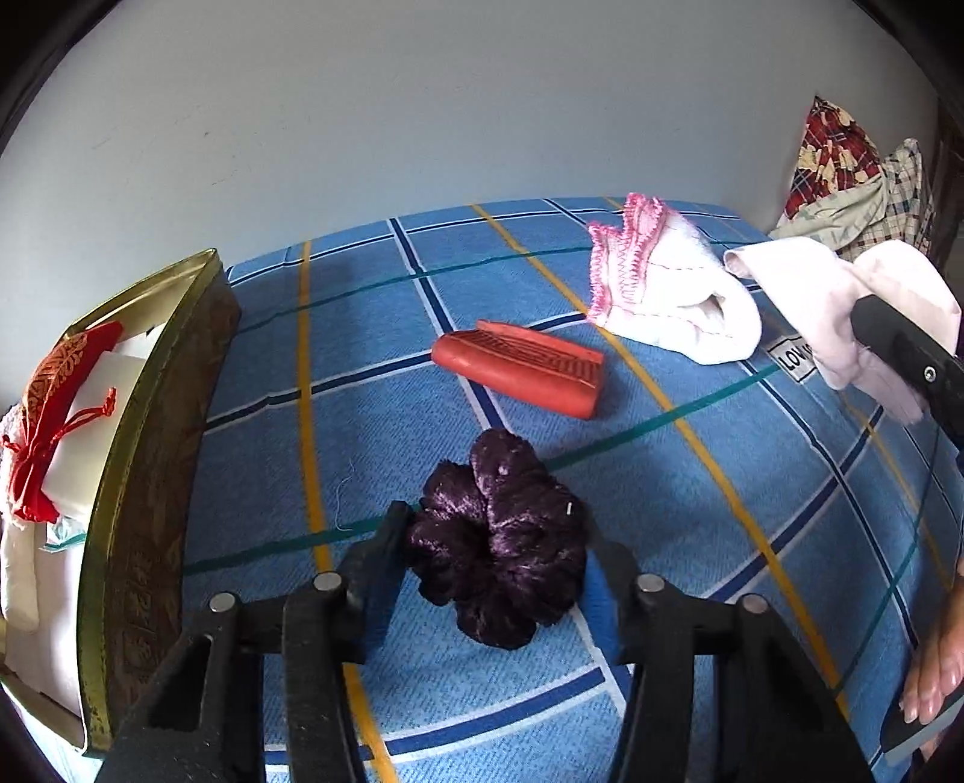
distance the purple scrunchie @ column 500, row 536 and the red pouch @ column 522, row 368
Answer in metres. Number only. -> 0.079
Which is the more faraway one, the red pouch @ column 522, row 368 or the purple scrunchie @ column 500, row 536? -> red pouch
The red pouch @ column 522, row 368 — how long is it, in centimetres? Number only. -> 7.5
